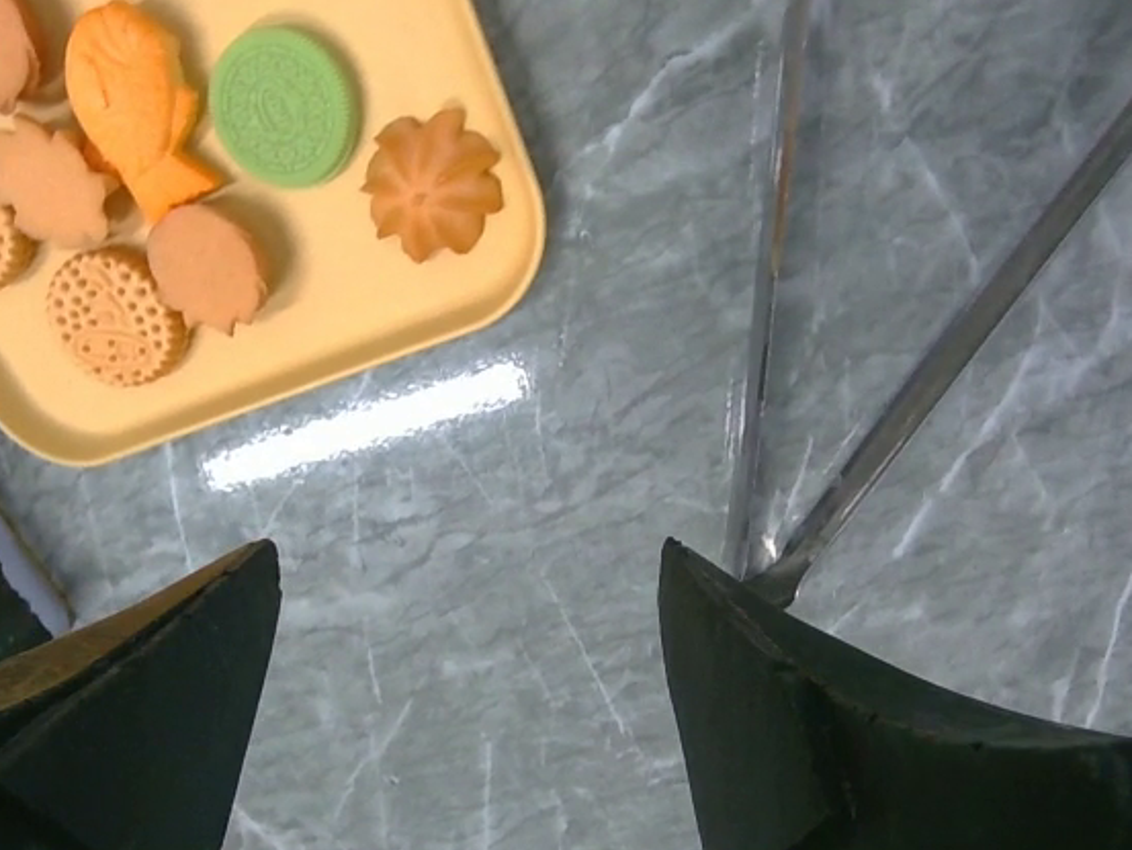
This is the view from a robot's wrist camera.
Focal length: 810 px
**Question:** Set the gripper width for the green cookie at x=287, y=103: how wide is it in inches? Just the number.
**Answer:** 1.8

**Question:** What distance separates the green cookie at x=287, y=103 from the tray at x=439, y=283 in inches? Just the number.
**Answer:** 2.7

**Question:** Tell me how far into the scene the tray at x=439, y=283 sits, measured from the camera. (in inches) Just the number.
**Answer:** 10.2

